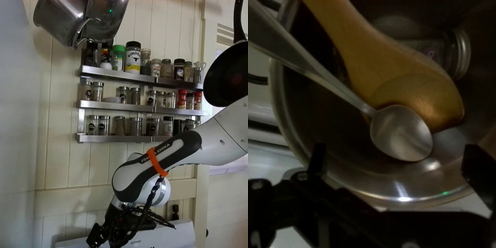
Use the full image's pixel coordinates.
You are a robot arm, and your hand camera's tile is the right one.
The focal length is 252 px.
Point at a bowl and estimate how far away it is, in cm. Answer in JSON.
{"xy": [337, 151], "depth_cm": 18.2}
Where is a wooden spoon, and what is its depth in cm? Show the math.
Position in the image: (385, 66)
Endpoints: (357, 94), (395, 40)
Span in pixels = √((395 - 357)² + (94 - 40)²) = 66 px
Actual span ≈ 4.1 cm
Distance from the camera = focal length · actual span / span in pixels = 252 · 4.1 / 66 = 15.7 cm
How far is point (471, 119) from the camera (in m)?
0.194
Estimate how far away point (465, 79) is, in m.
0.192
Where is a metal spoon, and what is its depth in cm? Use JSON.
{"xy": [401, 134], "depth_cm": 18.9}
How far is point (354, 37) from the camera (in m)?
0.142
